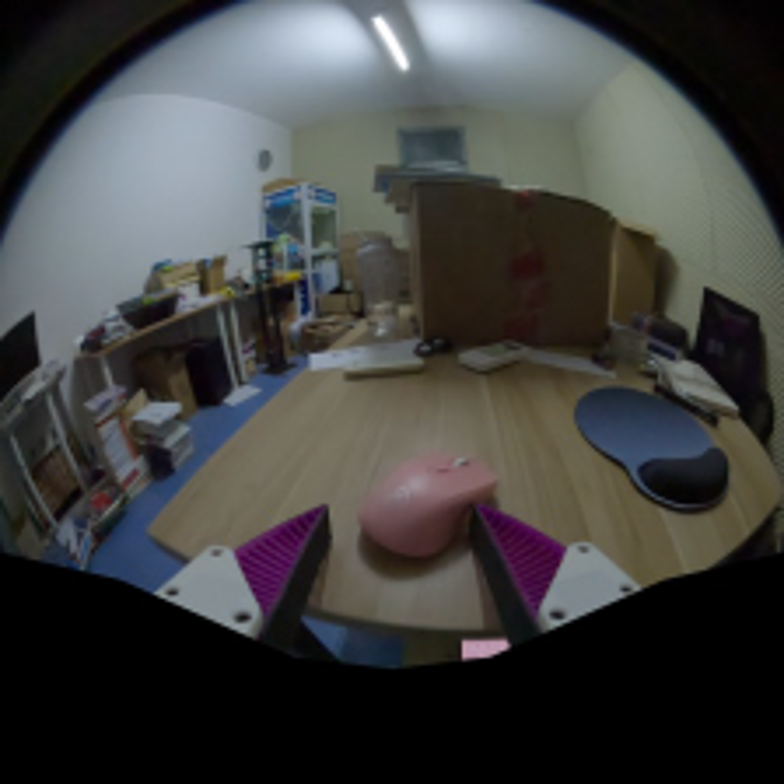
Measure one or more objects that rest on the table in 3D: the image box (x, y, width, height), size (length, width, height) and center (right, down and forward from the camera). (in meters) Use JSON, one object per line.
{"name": "pink computer mouse", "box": [357, 452, 140, 104], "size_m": [0.089, 0.052, 0.041], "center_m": [0.026, 0.076, 0.194]}

